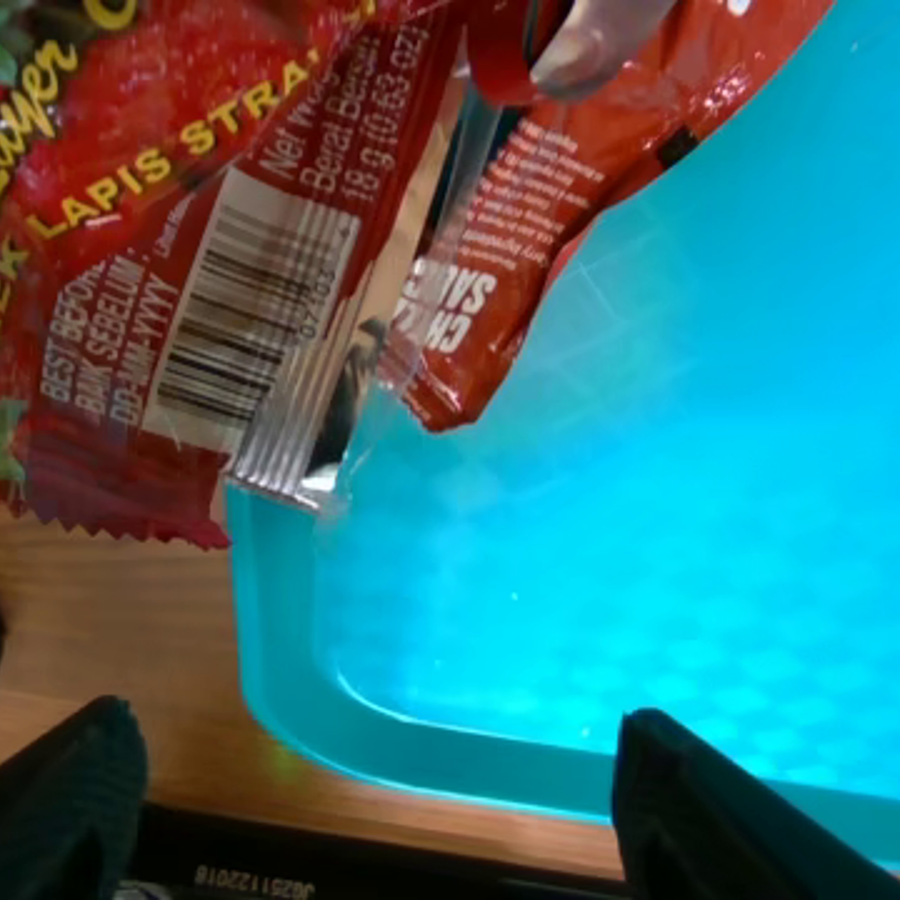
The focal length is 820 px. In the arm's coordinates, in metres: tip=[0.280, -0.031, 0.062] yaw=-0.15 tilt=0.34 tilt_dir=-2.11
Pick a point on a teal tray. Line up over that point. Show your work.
Teal tray: pixel (791, 521)
Where the gripper would land: (419, 438)
Error right in the image ~ 0.073 m
Error up in the image ~ -0.029 m
Image right, in the arm's axes = (cos(yaw), sin(yaw)) = (cos(-0.15), sin(-0.15)) = (0.989, -0.149)
Image up, in the arm's axes = (-sin(yaw), cos(yaw)) = (0.149, 0.989)
Move = error right * image right + error up * image up = 0.073 * (0.989, -0.149) + (-0.029) * (0.149, 0.989) = (0.068, -0.040) m
Target = tip + move = (0.280, -0.031) + (0.068, -0.040) = (0.348, -0.071) m
Length of the move = sqrt(0.068**2 + (-0.040)**2) = 0.079 m
Lined up before the move (within 0.02 m)? 0.079 >= 0.02, so no
